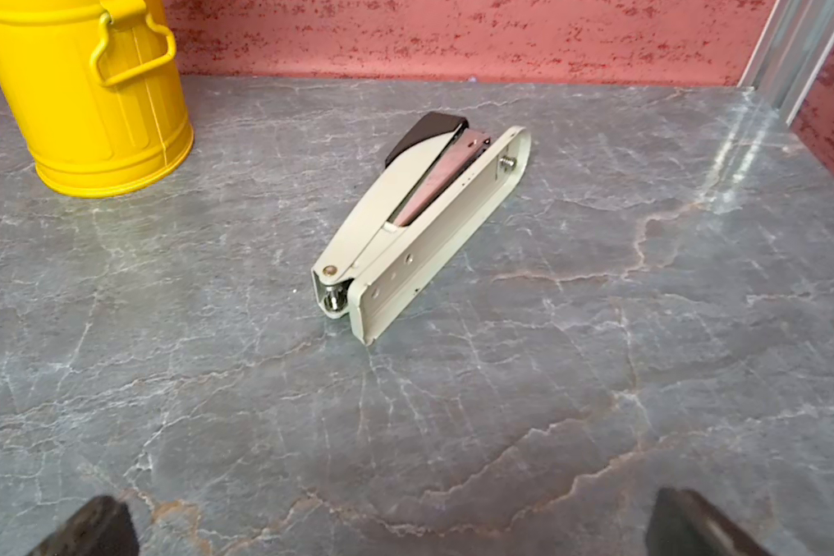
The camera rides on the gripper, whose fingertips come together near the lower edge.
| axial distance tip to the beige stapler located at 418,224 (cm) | 16.3 |
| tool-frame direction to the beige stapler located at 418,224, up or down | down |
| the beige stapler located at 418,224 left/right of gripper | right |
